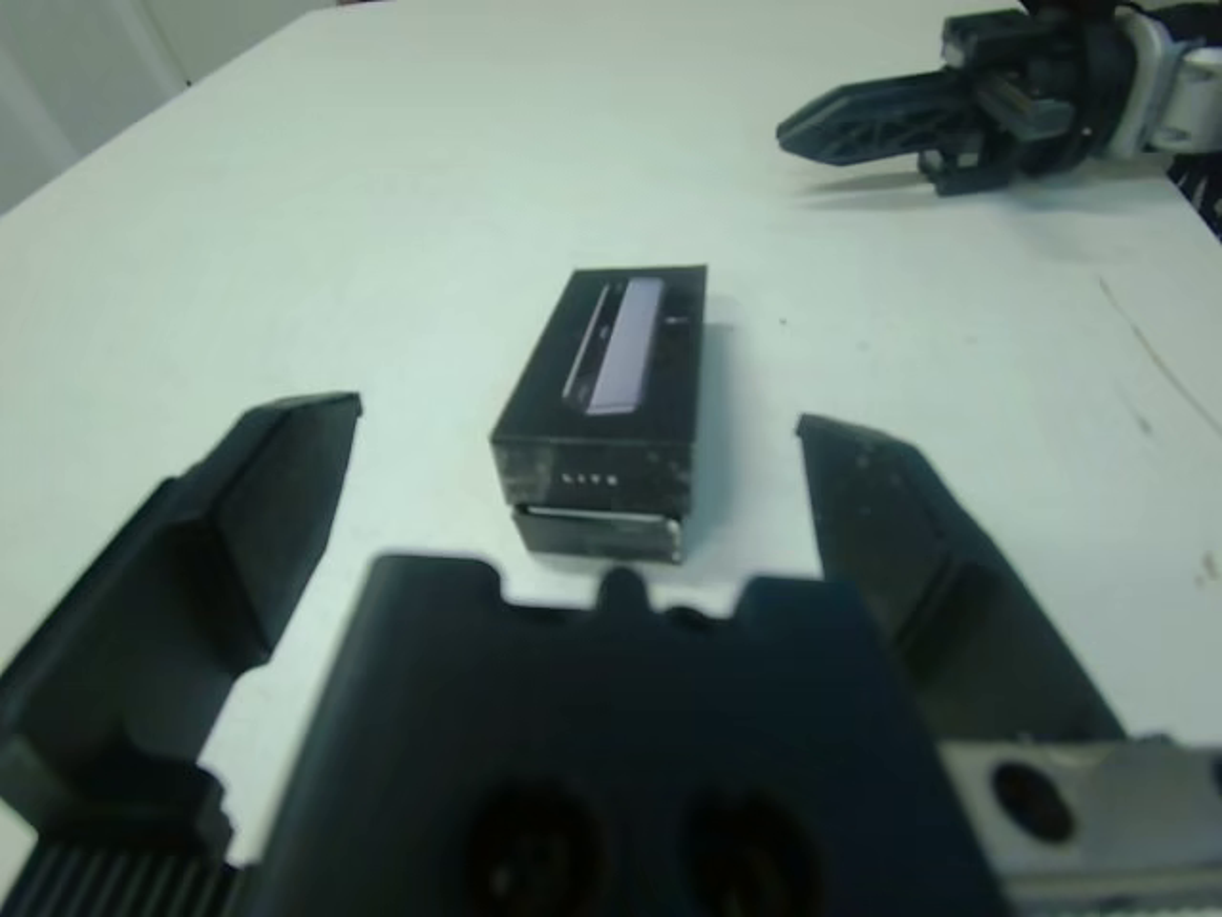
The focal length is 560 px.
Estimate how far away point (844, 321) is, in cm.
22.6
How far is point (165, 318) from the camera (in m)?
0.303
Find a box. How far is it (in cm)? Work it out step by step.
Pixel: (596, 428)
Opposite edges: (507, 403), (695, 415)
Apparent span = sqrt((695 - 507)**2 + (415 - 403)**2) = 188 px
Real span ~ 5.3 cm
Distance = focal length * real span / apparent span = 560 * 5.3 / 188 = 15.8 cm
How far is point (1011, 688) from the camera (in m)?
0.064
